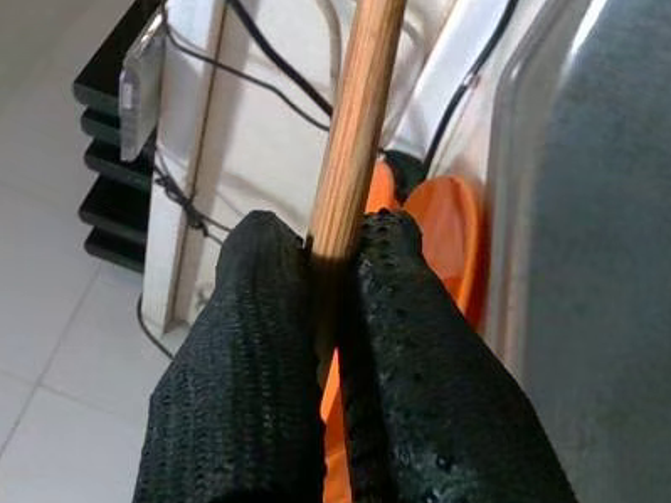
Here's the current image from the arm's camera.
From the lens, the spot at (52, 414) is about 89.3 cm away.
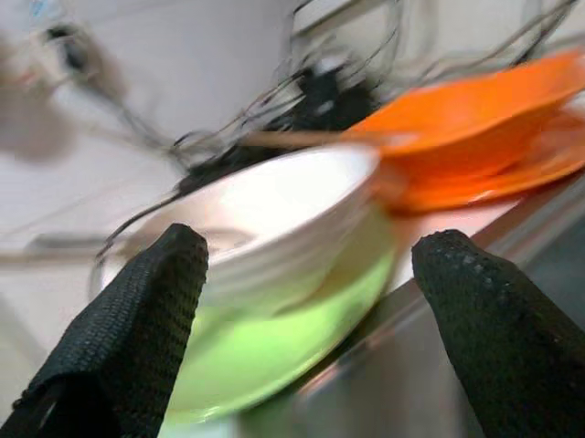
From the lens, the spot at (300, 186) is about 25.9 cm away.
